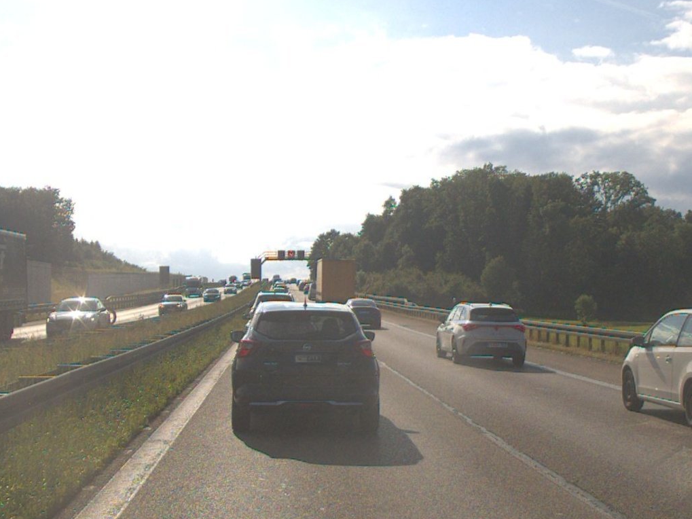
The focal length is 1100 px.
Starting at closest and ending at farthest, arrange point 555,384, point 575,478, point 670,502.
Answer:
point 670,502, point 575,478, point 555,384

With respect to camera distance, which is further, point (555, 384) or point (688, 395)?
point (555, 384)

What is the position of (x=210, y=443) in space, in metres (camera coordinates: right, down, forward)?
(-1.45, 1.89, 11.70)

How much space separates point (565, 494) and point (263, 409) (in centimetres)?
431

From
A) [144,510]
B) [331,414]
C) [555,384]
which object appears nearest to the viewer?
[144,510]

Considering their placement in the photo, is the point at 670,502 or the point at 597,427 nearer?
the point at 670,502

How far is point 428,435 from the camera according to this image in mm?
12643

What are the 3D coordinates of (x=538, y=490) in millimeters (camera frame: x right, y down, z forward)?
(1594, 1820, 9066)

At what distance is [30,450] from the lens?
25.0ft

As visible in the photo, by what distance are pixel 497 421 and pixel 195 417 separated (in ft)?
12.8

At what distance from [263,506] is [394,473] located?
1.91 metres

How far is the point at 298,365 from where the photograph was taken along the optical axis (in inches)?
485

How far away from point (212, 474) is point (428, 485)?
1.92 m

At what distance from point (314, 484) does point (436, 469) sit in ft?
4.28

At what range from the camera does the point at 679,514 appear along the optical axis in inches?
318

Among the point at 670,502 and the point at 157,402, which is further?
the point at 157,402

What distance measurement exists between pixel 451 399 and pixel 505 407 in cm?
130

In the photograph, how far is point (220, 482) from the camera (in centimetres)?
916

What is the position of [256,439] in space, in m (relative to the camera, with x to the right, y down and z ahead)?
(-1.00, 1.93, 12.20)

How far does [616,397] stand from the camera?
18319 millimetres

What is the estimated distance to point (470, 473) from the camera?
9.83 metres

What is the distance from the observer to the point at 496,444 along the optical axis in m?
11.8

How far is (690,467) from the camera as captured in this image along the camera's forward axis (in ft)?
34.4
